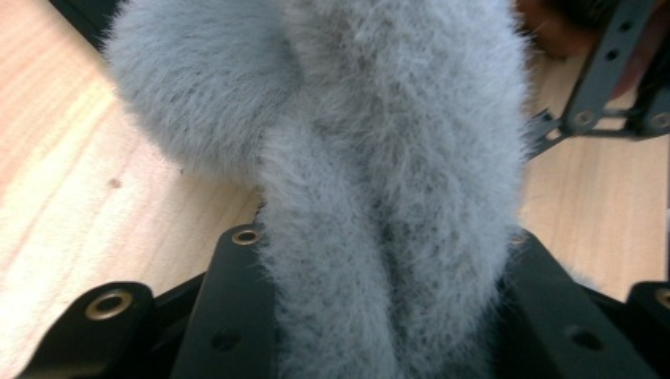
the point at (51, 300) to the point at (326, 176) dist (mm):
103
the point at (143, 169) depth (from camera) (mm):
127
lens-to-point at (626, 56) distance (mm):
117
